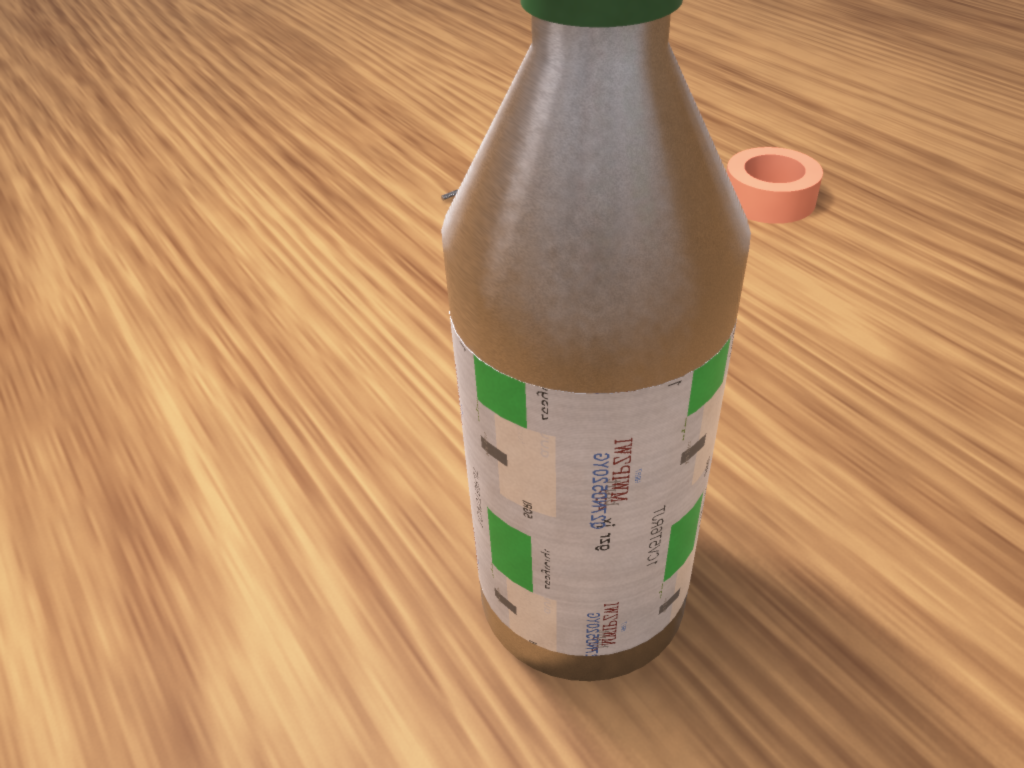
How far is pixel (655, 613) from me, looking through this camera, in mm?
242

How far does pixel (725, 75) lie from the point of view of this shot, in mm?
590

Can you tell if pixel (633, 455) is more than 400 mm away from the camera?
no

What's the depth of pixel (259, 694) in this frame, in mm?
258

